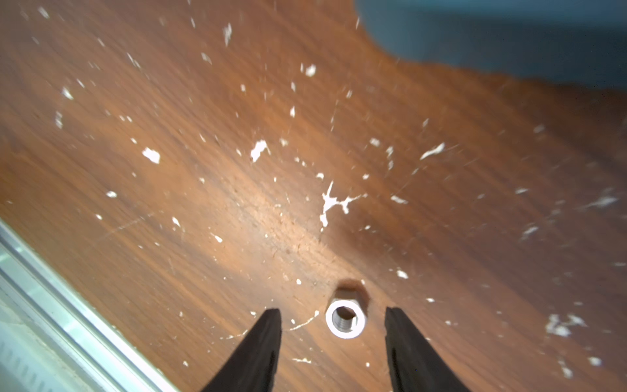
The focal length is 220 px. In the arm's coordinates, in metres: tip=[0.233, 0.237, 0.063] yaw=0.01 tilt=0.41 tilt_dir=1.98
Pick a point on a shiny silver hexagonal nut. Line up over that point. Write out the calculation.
Shiny silver hexagonal nut: at (345, 315)
Going straight down, the gripper lands at: (344, 275)
Error right in the picture ≈ 0.001 m
Error up in the picture ≈ -0.023 m
Picture right, in the arm's axes = (cos(yaw), sin(yaw)) = (cos(0.01), sin(0.01)) = (1.000, 0.010)
Picture up, in the arm's axes = (-sin(yaw), cos(yaw)) = (-0.010, 1.000)
Move = error right · picture right + error up · picture up = 0.001 · (1.000, 0.010) + (-0.023) · (-0.010, 1.000) = (0.001, -0.023) m
Goal = tip + move = (0.233, 0.237) + (0.001, -0.023) = (0.234, 0.214) m
Distance to move = √(0.001² + (-0.023)²) = 0.023 m
Lined up to begin with (within 0.02 m)? 0.023 ≥ 0.02, so no
